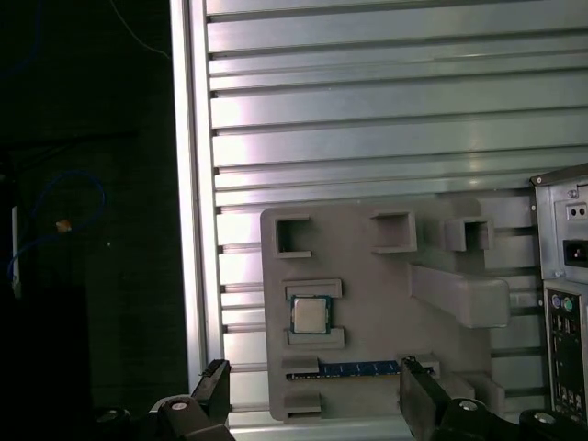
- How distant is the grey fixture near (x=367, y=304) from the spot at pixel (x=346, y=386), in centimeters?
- 8.2 cm
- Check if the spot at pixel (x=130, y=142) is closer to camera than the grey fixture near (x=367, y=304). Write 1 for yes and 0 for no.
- 0
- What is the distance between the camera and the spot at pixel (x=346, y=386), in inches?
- 13.9 in
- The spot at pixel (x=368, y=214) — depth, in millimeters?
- 359 mm
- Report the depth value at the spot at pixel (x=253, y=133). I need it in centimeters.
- 37.1 cm
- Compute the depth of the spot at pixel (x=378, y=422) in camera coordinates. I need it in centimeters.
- 35.4 cm
